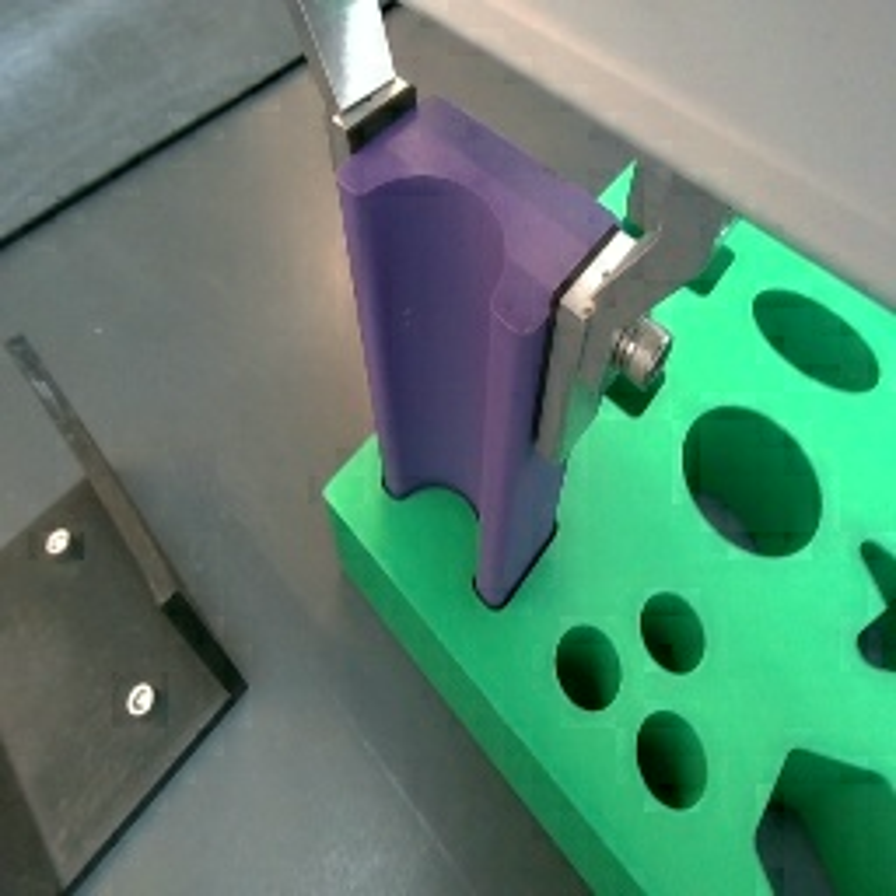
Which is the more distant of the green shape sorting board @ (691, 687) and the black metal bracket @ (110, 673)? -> black metal bracket
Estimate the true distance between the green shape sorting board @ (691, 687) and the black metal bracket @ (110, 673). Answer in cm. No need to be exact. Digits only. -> 22
